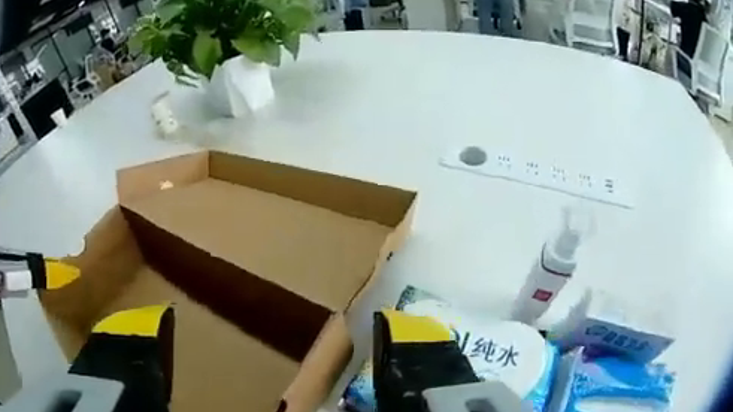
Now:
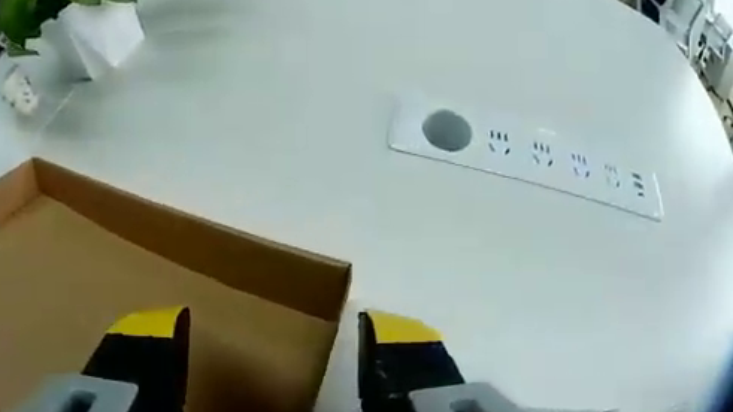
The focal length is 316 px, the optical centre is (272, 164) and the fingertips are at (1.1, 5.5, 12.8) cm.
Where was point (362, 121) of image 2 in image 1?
[424, 150]
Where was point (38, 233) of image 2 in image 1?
[208, 196]
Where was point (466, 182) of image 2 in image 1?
[482, 182]
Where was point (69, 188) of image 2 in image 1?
[236, 169]
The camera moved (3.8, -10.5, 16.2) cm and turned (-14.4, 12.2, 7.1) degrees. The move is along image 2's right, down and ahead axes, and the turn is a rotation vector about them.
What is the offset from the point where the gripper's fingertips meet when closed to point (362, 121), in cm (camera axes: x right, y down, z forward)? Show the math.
Match in image 1: (424, 150)
Lens distortion: small
With the camera's turn undone = (424, 150) rotated by (14.4, -12.2, -7.1) degrees = (345, 57)
Shift in y = 57 − 121 = -64 px
Pixels from centre = 57 − 164 = -107 px
Depth = (focal length × move down − pixels from centre × move ahead) ÷ shift = (316 × (-10.5) − (-107) × 16.2) ÷ (-64) = (-3318 − (-1733.4)) ÷ (-64) = -1584.6 ÷ (-64) = 24.8 cm
Right of the camera ≈ 7.3 cm
Down from the camera ≈ -3.5 cm
Offset = (right, down, depth) − fingertips = (7.3, -3.5, 24.8) − (1.1, 5.5, 12.8) = (6.2, -9.0, 12.0) cm
Is that point where the fingertips would close? no
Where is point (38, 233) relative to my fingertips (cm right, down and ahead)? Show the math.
Match in image 1: (208, 196)
Lens distortion: too large to triangulate
Depth by eye ≈ 21.3 cm
Right of the camera ≈ -20.3 cm
Down from the camera ≈ 6.0 cm
Offset = (right, down, depth) − fingertips = (-20.3, 6.0, 21.3) − (1.1, 5.5, 12.8) = (-21.4, 0.5, 8.5) cm
Is that point where the fingertips would close? no
